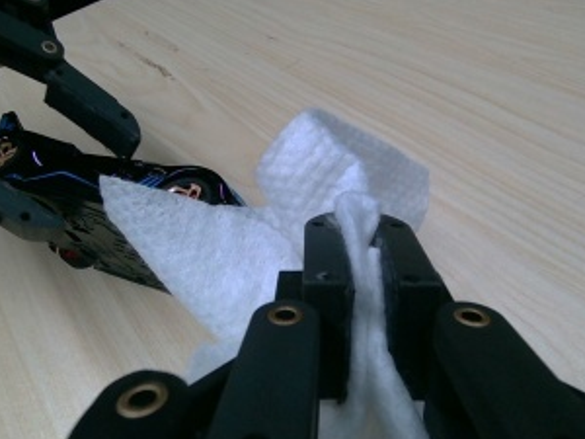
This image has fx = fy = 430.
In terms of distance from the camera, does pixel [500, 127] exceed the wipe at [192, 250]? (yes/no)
Yes.
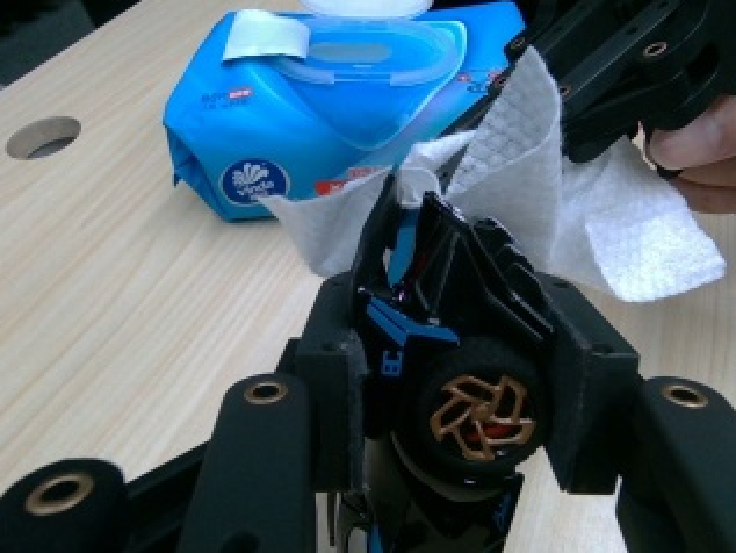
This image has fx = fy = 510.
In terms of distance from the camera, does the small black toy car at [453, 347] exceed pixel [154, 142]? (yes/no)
No.
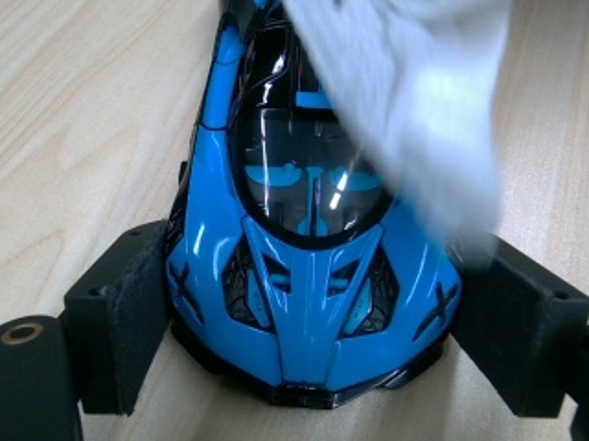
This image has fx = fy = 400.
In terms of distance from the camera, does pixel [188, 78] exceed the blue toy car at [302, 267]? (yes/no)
Yes.
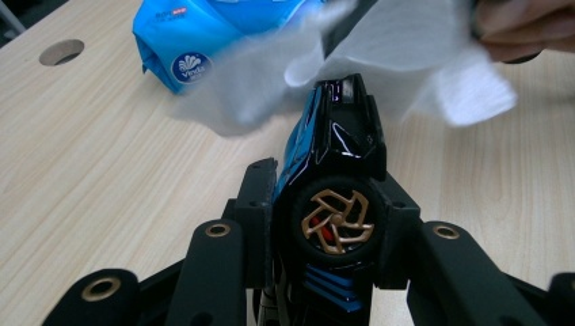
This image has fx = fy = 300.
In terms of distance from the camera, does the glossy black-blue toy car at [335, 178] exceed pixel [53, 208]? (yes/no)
No.
